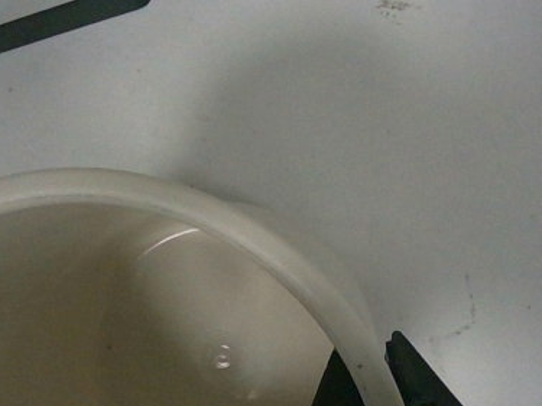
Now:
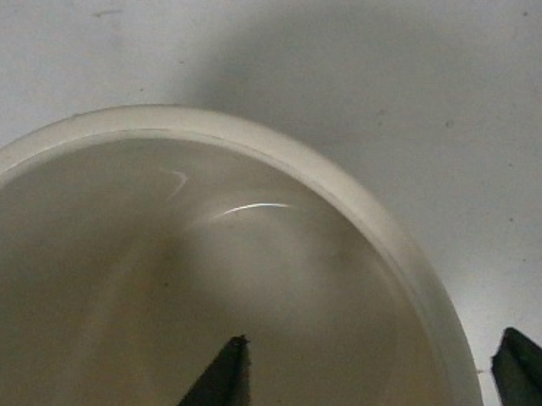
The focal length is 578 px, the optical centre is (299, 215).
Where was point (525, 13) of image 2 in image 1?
[139, 72]
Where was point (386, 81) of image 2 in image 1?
[48, 152]
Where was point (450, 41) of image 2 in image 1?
[89, 108]
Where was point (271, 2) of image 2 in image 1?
out of view
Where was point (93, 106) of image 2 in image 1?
out of view
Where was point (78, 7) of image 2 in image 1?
out of view
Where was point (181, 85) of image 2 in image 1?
out of view
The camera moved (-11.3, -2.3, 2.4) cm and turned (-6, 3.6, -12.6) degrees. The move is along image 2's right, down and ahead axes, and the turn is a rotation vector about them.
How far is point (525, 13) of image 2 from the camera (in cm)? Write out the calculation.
Match in image 1: (139, 72)
Lens distortion: small
Corrected for the turn = (139, 72) rotated by (6, -3.6, 12.6) degrees = (137, -35)
Shift in x = 137 − 525 = -388 px
Pixels from centre = 137 − 299 = -162 px
Depth = (focal length × move right − pixels from centre × move ahead) ÷ shift = (578 × (-11.3) − (-162) × 2.4) ÷ (-388) = (-6531.4 − (-388.8)) ÷ (-388) = -6142.6 ÷ (-388) = 15.8 cm
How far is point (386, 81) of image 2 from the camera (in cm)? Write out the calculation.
Match in image 1: (48, 152)
Lens distortion: small
Corrected for the turn = (48, 152) rotated by (6, -3.6, 12.6) degrees = (25, 27)
Shift in x = 25 − 386 = -361 px
Pixels from centre = 25 − 299 = -274 px
Depth = (focal length × move right − pixels from centre × move ahead) ÷ shift = (578 × (-11.3) − (-274) × 2.4) ÷ (-361) = (-6531.4 − (-657.6)) ÷ (-361) = -5873.8 ÷ (-361) = 16.3 cm
